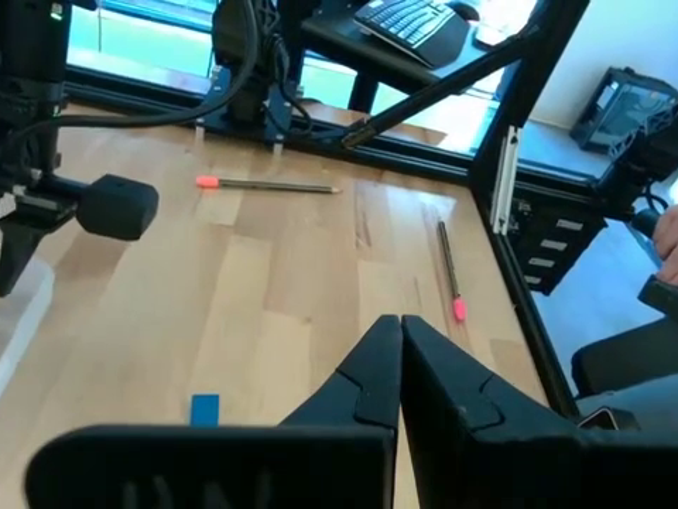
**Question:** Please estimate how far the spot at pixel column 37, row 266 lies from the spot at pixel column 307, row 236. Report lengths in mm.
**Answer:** 263 mm

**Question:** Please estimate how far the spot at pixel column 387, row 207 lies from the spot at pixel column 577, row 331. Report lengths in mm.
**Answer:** 1509 mm

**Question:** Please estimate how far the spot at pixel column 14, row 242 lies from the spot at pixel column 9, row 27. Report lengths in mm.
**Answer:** 133 mm

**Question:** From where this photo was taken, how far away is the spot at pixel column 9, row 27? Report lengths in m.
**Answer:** 0.262 m

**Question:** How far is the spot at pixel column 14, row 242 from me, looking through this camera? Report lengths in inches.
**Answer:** 12.3 in

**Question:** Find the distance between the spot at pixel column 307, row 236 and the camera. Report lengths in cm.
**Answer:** 53.9 cm

